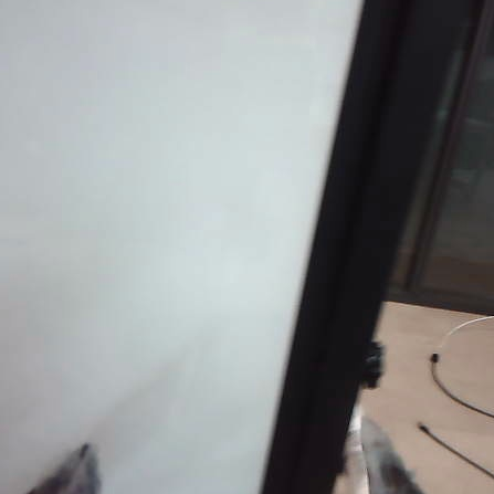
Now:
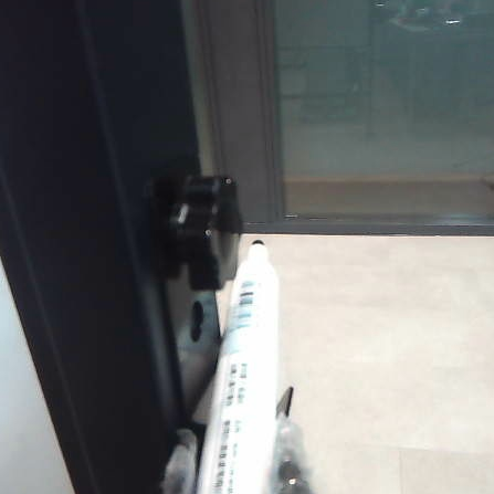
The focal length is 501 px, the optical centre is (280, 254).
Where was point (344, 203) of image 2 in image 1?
hidden
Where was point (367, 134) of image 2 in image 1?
hidden
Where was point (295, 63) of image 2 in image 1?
hidden
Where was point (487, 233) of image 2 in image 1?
hidden
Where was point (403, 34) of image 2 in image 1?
hidden
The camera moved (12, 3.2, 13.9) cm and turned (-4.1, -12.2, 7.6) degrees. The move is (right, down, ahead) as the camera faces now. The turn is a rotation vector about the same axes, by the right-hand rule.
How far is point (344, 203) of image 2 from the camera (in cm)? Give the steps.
Match in image 1: hidden, so can't triangulate
Estimated depth: about 206.9 cm
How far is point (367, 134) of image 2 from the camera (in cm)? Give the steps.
Match in image 1: hidden, so can't triangulate
Estimated depth: about 192.7 cm
